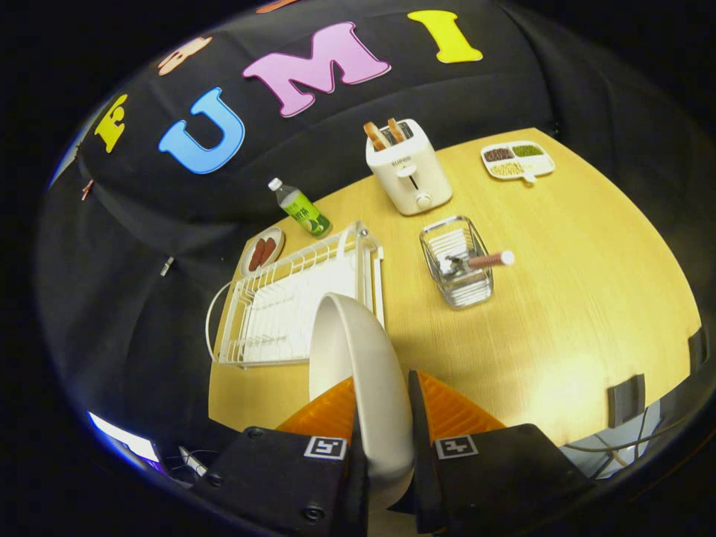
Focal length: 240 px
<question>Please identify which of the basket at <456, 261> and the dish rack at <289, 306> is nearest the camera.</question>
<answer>the basket</answer>
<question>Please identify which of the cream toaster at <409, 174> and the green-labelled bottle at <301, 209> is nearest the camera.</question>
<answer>the cream toaster</answer>
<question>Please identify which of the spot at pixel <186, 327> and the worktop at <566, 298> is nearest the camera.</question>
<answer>the worktop at <566, 298></answer>
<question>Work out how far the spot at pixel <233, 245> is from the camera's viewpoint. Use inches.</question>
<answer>approx. 38.5 inches</answer>
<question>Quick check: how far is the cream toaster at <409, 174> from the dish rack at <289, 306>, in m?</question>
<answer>approx. 0.383 meters</answer>
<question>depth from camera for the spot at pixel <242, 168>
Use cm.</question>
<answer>approx. 68.0 centimeters</answer>
